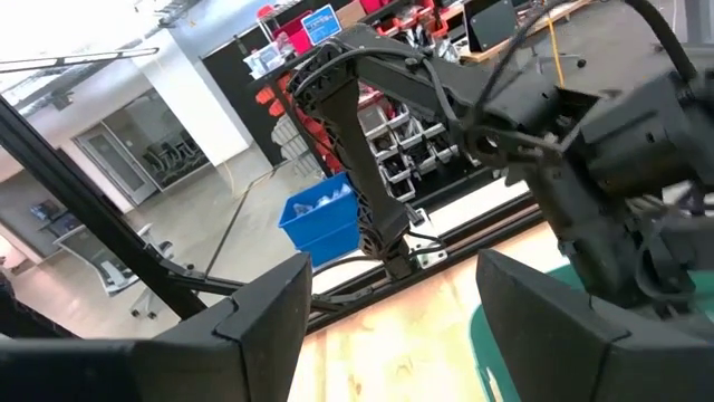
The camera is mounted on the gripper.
**Question:** How far is the surface at (273, 169) away from the surface at (176, 95), in meters? Reply in plain English.
**Answer:** I get 1.61 metres.

**Question:** i need the depth for the surface at (587, 318)
(in meters) Reply in plain English.
**Answer:** I'd estimate 0.06 metres.

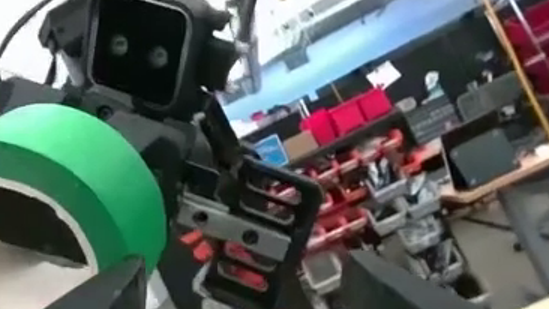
**Question:** How far is the surface at (122, 15) away from the surface at (272, 105), in meters? Reply in plain English.
**Answer:** I get 4.64 metres.

**Question:** i need the depth for the surface at (168, 65)
(in meters) Reply in plain English.
**Answer:** I'd estimate 0.20 metres.

